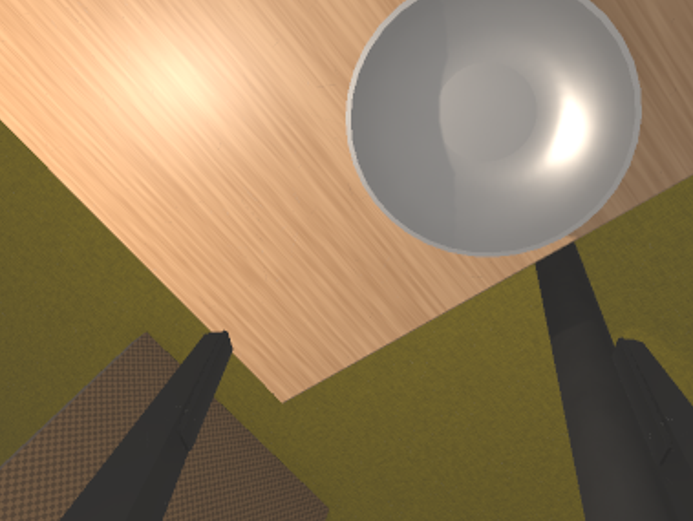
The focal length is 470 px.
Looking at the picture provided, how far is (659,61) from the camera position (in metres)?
0.235

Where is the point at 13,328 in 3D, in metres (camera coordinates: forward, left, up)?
(1.624, 1.018, -0.191)

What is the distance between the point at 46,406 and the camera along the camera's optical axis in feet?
5.841

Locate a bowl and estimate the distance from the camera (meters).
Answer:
[494, 112], 0.271 meters

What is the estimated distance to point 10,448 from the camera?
77.33 inches

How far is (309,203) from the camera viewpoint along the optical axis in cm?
34.3

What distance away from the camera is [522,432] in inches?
50.59

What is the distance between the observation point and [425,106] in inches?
11.06

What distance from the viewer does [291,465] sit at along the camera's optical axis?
1.599 meters

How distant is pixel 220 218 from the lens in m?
0.371
